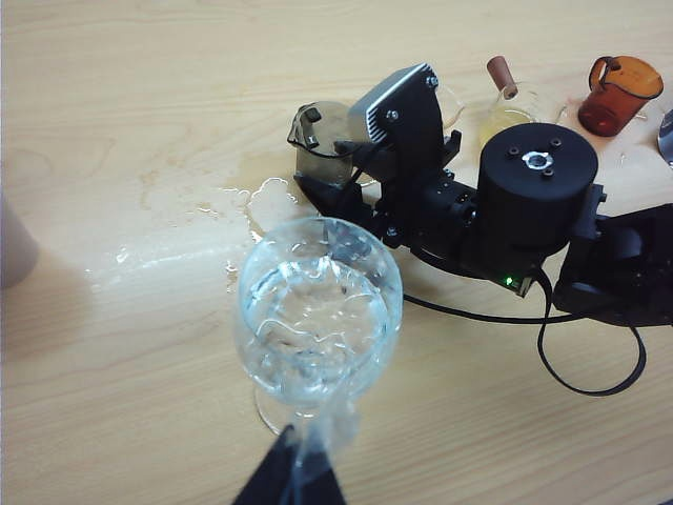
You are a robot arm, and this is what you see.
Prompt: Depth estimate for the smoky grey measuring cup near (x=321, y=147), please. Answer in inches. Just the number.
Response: 15.2

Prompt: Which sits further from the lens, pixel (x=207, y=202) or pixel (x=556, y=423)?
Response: pixel (x=207, y=202)

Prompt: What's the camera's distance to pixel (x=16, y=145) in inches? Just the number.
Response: 17.1

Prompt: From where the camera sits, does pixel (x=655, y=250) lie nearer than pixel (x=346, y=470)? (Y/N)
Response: Y.

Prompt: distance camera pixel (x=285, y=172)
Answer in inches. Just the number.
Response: 17.8

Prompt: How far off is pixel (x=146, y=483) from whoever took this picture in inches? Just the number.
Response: 12.8

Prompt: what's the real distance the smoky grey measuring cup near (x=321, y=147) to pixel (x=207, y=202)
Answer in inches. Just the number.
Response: 4.7

